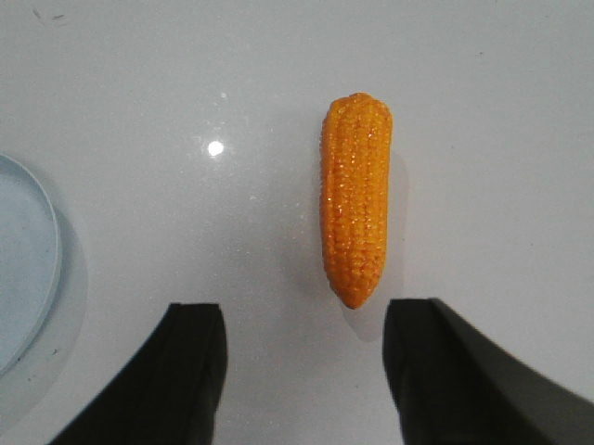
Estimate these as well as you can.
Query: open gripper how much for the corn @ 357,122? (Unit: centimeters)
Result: The corn @ 357,122: about 3.9 centimeters.
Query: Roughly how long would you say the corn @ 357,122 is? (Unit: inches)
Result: Around 5.2 inches long.
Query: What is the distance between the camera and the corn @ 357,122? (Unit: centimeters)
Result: Maybe 27.7 centimeters.
